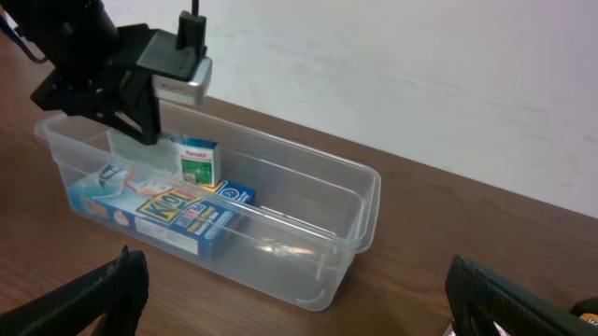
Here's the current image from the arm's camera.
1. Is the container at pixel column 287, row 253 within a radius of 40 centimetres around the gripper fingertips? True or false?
true
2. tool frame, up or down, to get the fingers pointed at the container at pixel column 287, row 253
down
